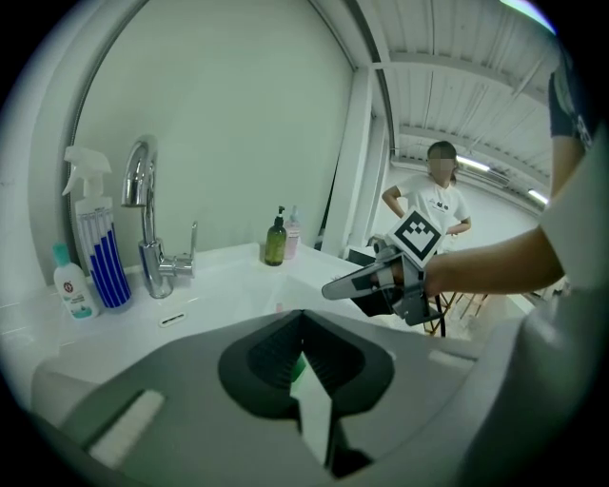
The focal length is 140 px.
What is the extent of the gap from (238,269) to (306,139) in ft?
2.79

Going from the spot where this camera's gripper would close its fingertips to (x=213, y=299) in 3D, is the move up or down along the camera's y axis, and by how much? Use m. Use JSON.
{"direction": "down", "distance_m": 0.065}

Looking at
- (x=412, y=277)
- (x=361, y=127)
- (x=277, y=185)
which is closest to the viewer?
(x=412, y=277)

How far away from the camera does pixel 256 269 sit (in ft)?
1.30

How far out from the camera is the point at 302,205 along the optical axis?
97.7 centimetres

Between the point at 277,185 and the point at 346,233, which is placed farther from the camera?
the point at 346,233

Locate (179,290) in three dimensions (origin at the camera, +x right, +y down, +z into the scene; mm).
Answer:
(-252, 98, 230)

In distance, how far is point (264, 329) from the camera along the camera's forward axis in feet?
0.24

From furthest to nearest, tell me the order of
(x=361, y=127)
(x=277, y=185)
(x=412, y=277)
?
1. (x=361, y=127)
2. (x=277, y=185)
3. (x=412, y=277)

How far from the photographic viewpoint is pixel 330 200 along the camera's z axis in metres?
1.34

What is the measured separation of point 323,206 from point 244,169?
84.2cm

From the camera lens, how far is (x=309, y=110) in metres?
0.70

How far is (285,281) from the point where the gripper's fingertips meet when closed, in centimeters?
31.6

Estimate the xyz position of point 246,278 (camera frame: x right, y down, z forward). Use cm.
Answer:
(-14.0, 8.9, 33.6)

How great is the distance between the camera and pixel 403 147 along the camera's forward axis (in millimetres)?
2737

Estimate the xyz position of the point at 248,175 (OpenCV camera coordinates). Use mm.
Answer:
(-235, -290, 564)

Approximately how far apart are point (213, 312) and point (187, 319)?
0.183 feet

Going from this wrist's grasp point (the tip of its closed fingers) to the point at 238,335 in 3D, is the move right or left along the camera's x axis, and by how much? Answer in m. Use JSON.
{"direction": "left", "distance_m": 0.042}

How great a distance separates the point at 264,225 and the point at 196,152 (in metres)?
0.46

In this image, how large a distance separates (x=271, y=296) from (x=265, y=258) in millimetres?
123

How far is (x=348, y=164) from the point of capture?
1196 mm

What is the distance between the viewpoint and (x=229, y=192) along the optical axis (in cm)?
51.9

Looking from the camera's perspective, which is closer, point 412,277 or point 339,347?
point 339,347

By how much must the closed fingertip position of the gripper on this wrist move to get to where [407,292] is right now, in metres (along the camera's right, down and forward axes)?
(0.126, 0.011, 0.045)

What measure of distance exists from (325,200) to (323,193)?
9.6 cm

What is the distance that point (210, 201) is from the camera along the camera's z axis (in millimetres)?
463

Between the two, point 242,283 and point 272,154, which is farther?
point 272,154
